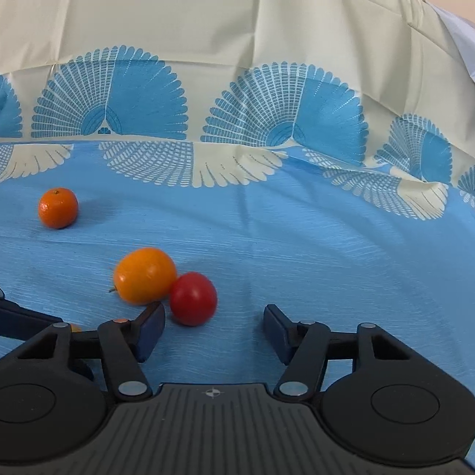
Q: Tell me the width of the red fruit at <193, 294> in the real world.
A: 1.0 inches
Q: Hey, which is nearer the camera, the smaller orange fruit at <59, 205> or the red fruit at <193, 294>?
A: the red fruit
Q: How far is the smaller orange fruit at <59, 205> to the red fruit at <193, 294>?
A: 5.7 inches
